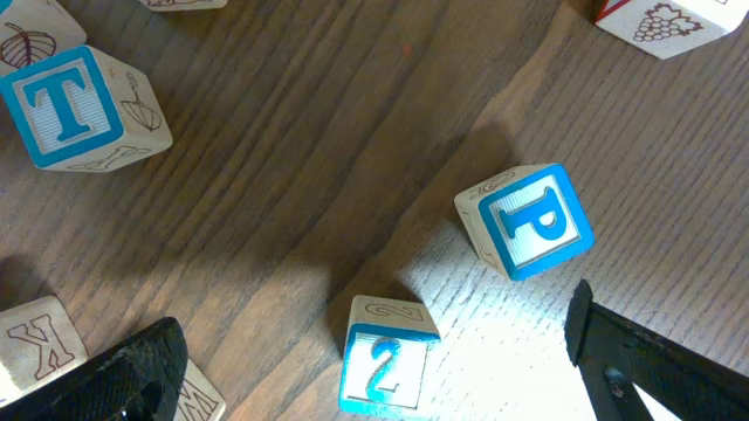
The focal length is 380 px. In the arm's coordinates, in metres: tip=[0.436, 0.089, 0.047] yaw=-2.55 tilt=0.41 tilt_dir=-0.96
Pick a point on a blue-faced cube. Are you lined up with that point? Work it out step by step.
Blue-faced cube: at (391, 338)
Spot straight below the gripper: (371, 315)
Gap right in the picture ≈ 0.006 m
Gap up in the picture ≈ -0.007 m
Picture right, in the arm's axes = (cos(yaw), sin(yaw)) = (cos(-2.55), sin(-2.55)) = (-0.830, -0.558)
Picture up, in the arm's axes = (-sin(yaw), cos(yaw)) = (0.558, -0.830)
Move = gap right * picture right + gap up * picture up = 0.006 * (-0.830, -0.558) + (-0.007) * (0.558, -0.830) = (-0.009, 0.002) m
Goal = tip + move = (0.436, 0.089) + (-0.009, 0.002) = (0.427, 0.091) m
Length of the move = sqrt((-0.009)^2 + 0.002^2) = 0.009 m
Lined up (within 0.02 m)? 0.009 < 0.02, so yes
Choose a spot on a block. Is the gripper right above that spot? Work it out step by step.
Block: at (87, 115)
Spot straight below the gripper: (371, 315)
Gap right in the picture ≈ -0.086 m
Gap up in the picture ≈ 0.062 m
Picture right, in the arm's axes = (cos(yaw), sin(yaw)) = (cos(-2.55), sin(-2.55)) = (-0.830, -0.558)
Picture up, in the arm's axes = (-sin(yaw), cos(yaw)) = (0.558, -0.830)
Move = gap right * picture right + gap up * picture up = -0.086 * (-0.830, -0.558) + 0.062 * (0.558, -0.830) = (0.106, -0.003) m
Goal = tip + move = (0.436, 0.089) + (0.106, -0.003) = (0.542, 0.086) m
Length of the move = sqrt(0.106^2 + (-0.003)^2) = 0.106 m
Lined up (within 0.02 m)? 0.106 >= 0.02, so no
